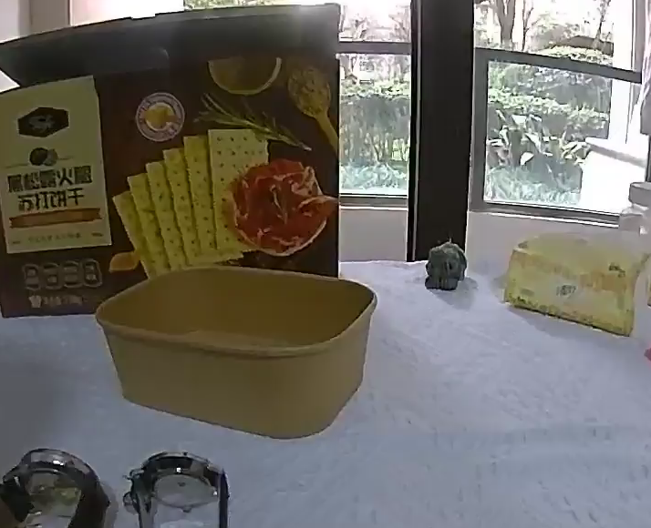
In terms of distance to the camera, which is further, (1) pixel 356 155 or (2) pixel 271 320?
(1) pixel 356 155

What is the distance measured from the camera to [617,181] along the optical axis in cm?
216.6

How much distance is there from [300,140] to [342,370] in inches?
8.49

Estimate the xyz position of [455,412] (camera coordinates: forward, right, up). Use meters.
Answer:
(0.313, 0.077, -0.086)

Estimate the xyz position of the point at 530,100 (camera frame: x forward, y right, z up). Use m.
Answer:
(2.188, 0.846, 0.719)

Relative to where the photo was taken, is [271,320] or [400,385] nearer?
[400,385]

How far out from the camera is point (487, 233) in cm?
213.3

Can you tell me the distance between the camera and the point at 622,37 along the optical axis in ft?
7.15

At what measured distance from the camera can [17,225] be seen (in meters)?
0.45

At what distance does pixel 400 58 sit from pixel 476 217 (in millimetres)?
721

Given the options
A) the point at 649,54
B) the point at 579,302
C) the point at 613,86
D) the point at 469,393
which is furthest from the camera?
the point at 613,86

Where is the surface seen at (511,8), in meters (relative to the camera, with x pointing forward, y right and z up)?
(2.157, 0.781, 1.141)

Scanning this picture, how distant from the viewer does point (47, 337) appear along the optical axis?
43.1 centimetres

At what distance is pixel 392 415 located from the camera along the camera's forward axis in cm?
31.2

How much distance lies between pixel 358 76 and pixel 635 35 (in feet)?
4.34

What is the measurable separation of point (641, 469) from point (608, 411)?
0.06 m

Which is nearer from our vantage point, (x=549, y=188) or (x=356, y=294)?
(x=356, y=294)

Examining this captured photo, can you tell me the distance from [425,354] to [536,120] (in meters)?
2.12

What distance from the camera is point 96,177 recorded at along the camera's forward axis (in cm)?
44.4

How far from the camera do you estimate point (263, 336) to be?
40.1 centimetres

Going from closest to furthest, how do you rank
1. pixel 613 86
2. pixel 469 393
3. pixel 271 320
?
pixel 469 393 → pixel 271 320 → pixel 613 86

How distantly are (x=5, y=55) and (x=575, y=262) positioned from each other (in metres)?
0.54

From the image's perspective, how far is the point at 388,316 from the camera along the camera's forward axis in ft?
1.50
